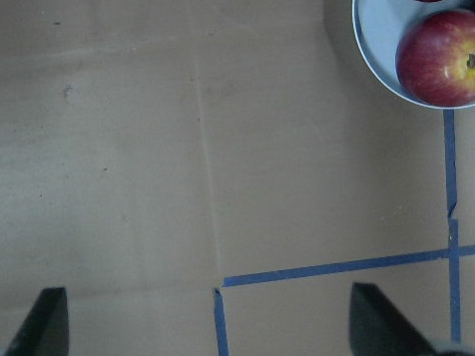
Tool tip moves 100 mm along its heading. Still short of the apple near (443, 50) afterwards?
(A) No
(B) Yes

(B) Yes

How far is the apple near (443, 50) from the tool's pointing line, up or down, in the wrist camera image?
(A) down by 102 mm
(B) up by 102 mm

(B) up by 102 mm

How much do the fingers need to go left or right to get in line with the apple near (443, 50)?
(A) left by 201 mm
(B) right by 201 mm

(B) right by 201 mm

